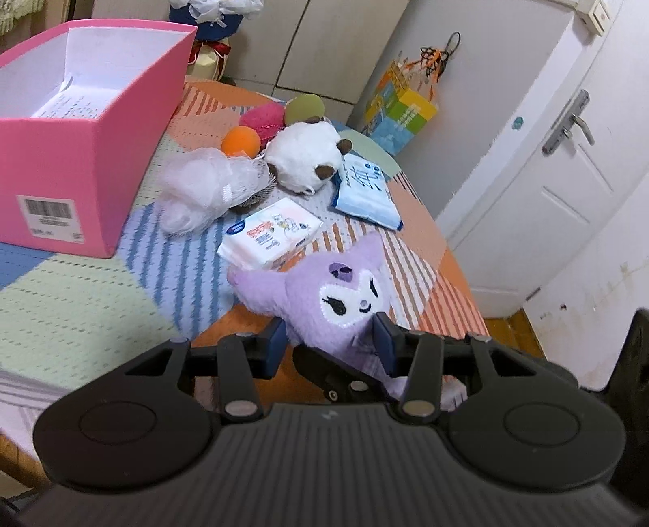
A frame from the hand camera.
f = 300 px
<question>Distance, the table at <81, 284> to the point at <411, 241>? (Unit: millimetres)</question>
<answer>roughly 329 millimeters</answer>
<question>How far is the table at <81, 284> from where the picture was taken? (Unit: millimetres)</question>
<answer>roughly 153 millimeters</answer>
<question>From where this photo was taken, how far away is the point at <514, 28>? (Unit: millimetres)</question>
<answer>roughly 485 millimeters</answer>
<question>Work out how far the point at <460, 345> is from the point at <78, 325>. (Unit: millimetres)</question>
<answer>roughly 205 millimeters</answer>
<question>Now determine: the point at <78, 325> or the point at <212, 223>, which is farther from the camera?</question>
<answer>the point at <212, 223></answer>
